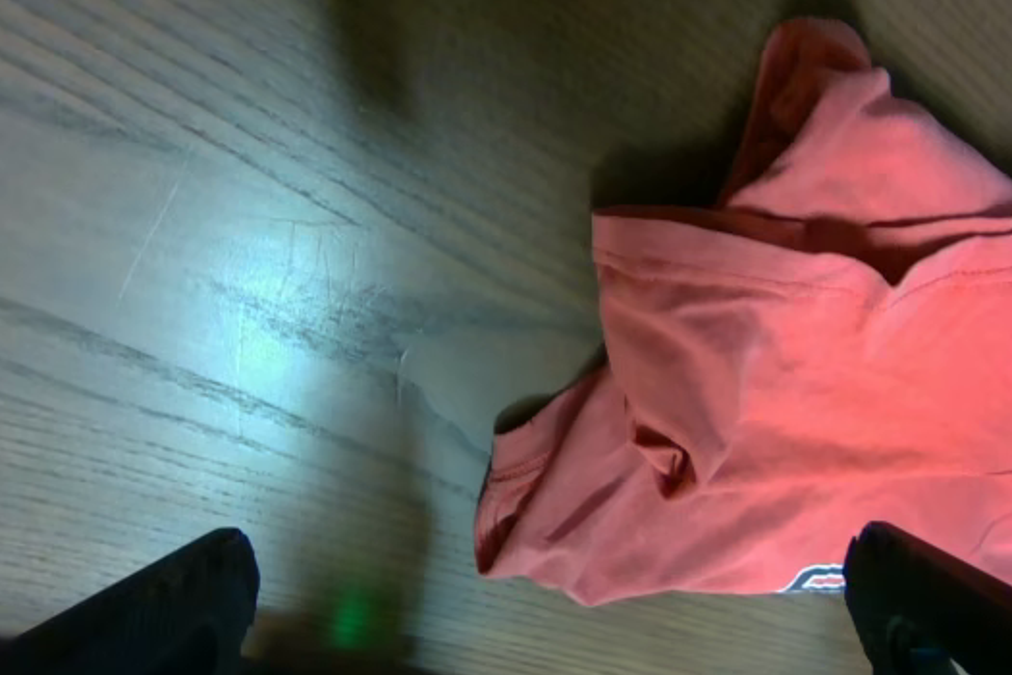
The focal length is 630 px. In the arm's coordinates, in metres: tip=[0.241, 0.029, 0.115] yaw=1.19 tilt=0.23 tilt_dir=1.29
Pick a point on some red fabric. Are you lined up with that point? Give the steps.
Red fabric: pixel (862, 317)
Going straight down, the gripper lands at: (461, 279)
Offset right in the image ≈ 0.138 m
Offset up in the image ≈ -0.015 m
Image right, in the arm's axes = (cos(yaw), sin(yaw)) = (cos(1.19), sin(1.19)) = (0.372, 0.928)
Image up, in the arm's axes = (-sin(yaw), cos(yaw)) = (-0.928, 0.372)
Move = offset right * image right + offset up * image up = 0.138 * (0.372, 0.928) + (-0.015) * (-0.928, 0.372) = (0.065, 0.122) m
Goal = tip + move = (0.241, 0.029) + (0.065, 0.122) = (0.306, 0.151) m
Length of the move = sqrt(0.065^2 + 0.122^2) = 0.138 m
Lined up (within 0.02 m)? 0.138 >= 0.02, so no
